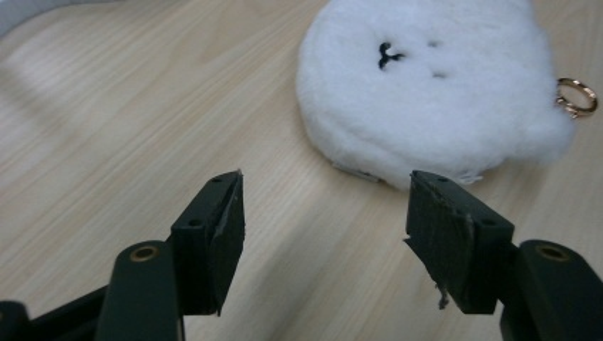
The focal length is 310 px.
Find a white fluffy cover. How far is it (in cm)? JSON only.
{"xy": [444, 114], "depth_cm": 14.0}
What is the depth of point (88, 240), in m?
0.136
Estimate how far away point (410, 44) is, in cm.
15.9
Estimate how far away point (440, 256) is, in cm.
8.2
